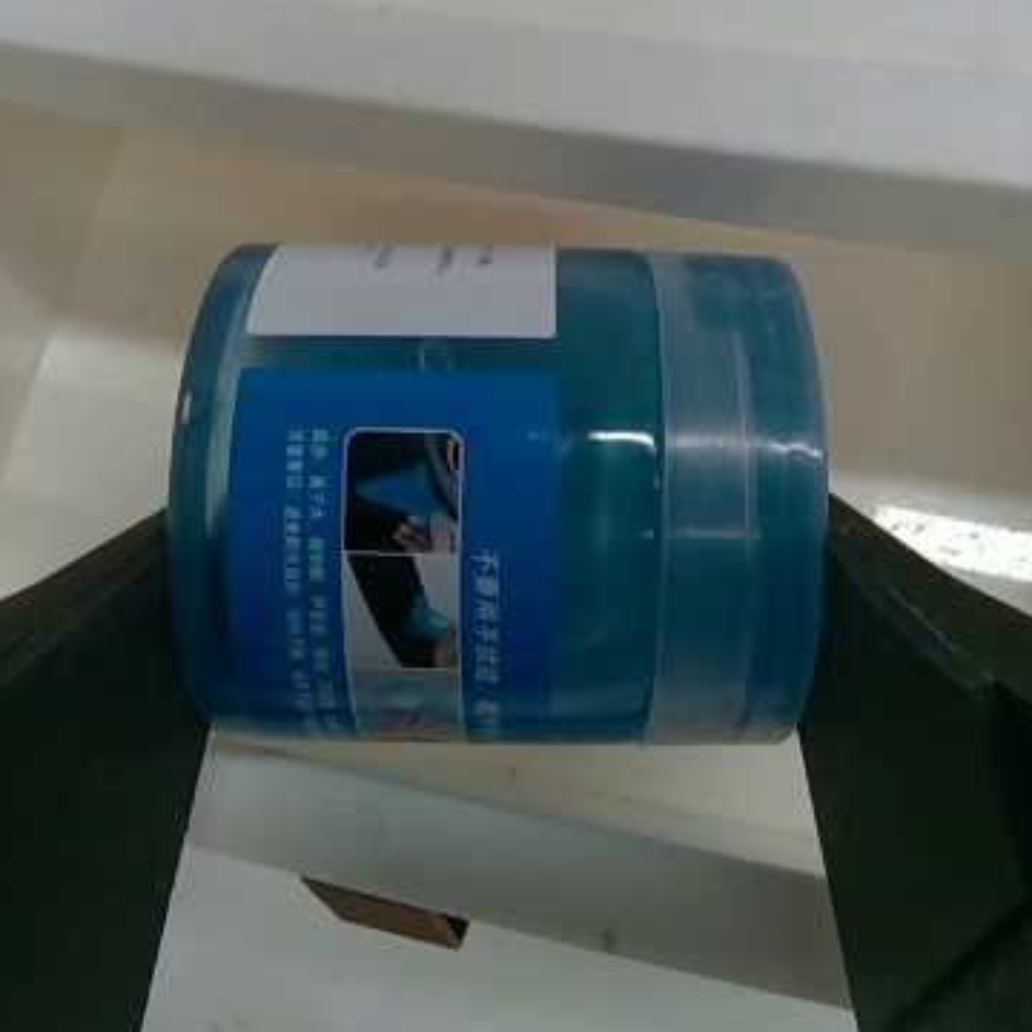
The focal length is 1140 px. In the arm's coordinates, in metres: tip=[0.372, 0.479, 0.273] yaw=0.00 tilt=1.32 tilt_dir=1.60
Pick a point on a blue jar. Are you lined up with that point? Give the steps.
Blue jar: at (497, 497)
Going straight down, the gripper lands at: (504, 509)
Error right in the image: about 0.006 m
Error up in the image: about -0.011 m
Image right, in the arm's axes = (cos(yaw), sin(yaw)) = (cos(0.00), sin(0.00)) = (1.000, 0.000)
Image up, in the arm's axes = (-sin(yaw), cos(yaw)) = (0.000, 1.000)
Move = error right * image right + error up * image up = 0.006 * (1.000, 0.000) + (-0.011) * (0.000, 1.000) = (0.006, -0.011) m
Target = tip + move = (0.372, 0.479) + (0.006, -0.011) = (0.378, 0.468) m
Length of the move = sqrt(0.006^2 + (-0.011)^2) = 0.013 m
Lined up (within 0.02 m)? 0.013 < 0.02, so yes
